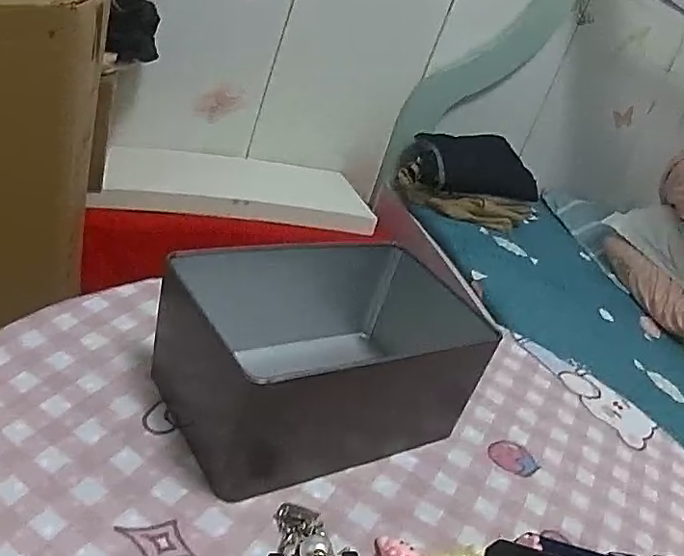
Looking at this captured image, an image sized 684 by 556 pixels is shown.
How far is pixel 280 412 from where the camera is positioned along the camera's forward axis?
221 mm

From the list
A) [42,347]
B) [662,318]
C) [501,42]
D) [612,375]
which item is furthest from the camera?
[501,42]

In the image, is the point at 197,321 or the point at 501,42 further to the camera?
the point at 501,42

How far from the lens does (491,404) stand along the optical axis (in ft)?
1.164

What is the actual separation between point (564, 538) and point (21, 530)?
0.848ft

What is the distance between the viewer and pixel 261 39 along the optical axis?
142.8cm

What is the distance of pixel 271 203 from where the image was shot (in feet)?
4.390

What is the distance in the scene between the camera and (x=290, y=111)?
61.29 inches

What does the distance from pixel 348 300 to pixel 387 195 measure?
134.2 centimetres

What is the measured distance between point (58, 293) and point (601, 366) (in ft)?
3.259

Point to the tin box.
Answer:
(314, 364)

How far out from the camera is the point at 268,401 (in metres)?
0.213

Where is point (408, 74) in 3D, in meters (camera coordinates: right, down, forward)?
(0.183, -0.568, 1.576)

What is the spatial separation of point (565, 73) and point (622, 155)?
0.391m

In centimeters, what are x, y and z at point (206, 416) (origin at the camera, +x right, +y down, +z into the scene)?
(-5.6, 5.6, 23.6)

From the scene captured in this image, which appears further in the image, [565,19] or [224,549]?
[565,19]

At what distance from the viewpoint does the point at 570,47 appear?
161.9 centimetres

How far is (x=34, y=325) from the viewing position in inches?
11.75
